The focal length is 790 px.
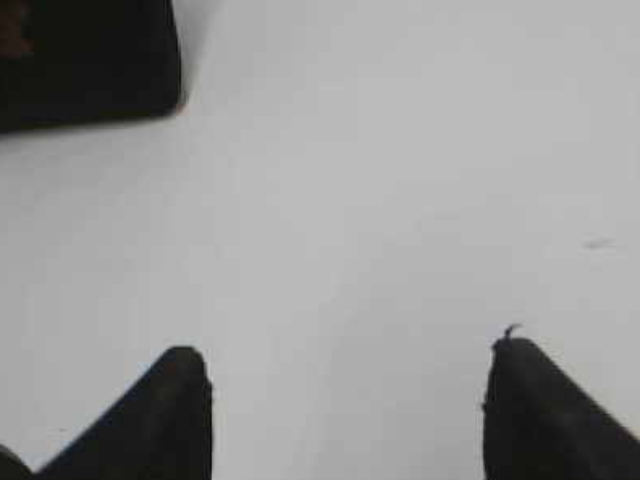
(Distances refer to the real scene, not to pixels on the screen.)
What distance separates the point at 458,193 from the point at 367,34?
0.12 metres

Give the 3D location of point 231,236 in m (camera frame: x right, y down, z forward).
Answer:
(-0.042, -0.002, 0.385)

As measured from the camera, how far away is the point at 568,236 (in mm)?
391

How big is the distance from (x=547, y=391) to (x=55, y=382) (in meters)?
0.28

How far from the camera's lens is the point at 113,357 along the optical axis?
350 mm

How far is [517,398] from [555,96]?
373mm

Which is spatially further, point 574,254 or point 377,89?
point 377,89

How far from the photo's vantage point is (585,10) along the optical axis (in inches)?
19.00

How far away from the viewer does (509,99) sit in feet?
1.44

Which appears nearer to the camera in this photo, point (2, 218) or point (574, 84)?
point (2, 218)

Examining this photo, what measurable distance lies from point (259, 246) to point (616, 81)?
231mm

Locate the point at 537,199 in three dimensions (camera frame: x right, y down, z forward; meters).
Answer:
(0.112, -0.021, 0.403)

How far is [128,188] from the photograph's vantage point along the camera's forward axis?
39.9 cm

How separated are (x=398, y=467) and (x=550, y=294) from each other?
0.11 m

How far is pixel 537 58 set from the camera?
45.8cm

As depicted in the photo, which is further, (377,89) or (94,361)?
(377,89)

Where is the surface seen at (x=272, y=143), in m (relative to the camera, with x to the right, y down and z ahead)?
(-0.025, -0.051, 0.417)

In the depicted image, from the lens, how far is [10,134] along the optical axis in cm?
41.4

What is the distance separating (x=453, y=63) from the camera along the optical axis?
17.86 inches

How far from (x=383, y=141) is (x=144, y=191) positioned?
4.96 inches

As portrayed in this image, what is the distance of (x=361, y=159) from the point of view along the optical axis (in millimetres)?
414
